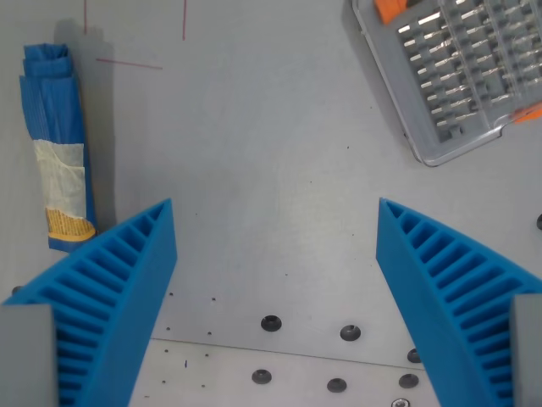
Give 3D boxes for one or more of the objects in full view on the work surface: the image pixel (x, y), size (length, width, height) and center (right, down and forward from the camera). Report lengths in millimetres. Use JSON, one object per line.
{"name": "blue plastic packet", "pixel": [50, 95], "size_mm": [145, 37, 36], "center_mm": [-143, -35, 362]}

